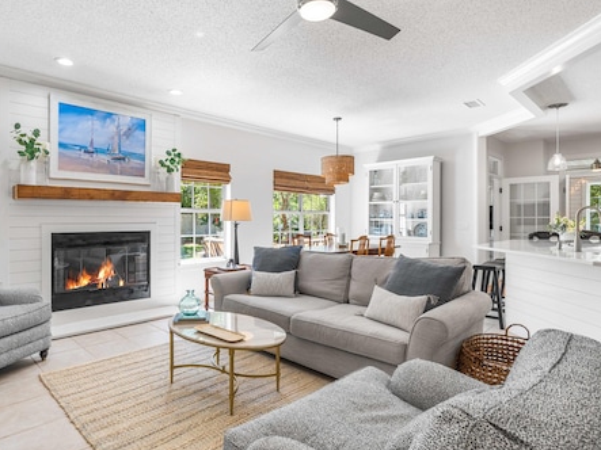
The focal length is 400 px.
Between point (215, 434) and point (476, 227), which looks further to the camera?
point (476, 227)

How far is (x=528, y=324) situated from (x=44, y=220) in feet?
16.1

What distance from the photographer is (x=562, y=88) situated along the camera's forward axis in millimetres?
4675

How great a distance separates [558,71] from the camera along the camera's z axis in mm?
3689

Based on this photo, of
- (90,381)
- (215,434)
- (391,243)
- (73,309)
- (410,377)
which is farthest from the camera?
(391,243)

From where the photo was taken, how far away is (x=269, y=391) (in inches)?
107

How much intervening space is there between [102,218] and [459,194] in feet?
17.6

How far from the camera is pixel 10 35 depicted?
2.92 meters

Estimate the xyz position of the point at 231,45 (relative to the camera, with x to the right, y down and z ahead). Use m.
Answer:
(-0.58, -1.48, 3.24)

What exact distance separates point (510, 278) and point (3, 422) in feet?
14.8

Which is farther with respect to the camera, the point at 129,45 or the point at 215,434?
the point at 129,45

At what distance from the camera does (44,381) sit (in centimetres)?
267

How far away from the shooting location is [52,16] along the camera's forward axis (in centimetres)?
268

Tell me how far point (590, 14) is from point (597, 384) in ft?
10.1

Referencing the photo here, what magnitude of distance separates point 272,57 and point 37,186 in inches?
101

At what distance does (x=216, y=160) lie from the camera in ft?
18.1

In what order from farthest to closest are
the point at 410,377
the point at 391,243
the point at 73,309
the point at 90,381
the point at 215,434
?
the point at 391,243, the point at 73,309, the point at 90,381, the point at 215,434, the point at 410,377

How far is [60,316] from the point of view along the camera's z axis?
400 cm

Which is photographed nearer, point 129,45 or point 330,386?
point 330,386

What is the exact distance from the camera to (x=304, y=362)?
10.1ft

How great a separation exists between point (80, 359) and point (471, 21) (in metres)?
4.00

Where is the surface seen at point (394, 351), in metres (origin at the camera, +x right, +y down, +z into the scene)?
(0.57, 0.79, 2.57)

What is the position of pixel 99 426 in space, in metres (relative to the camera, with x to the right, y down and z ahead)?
(-1.16, 1.16, 2.17)
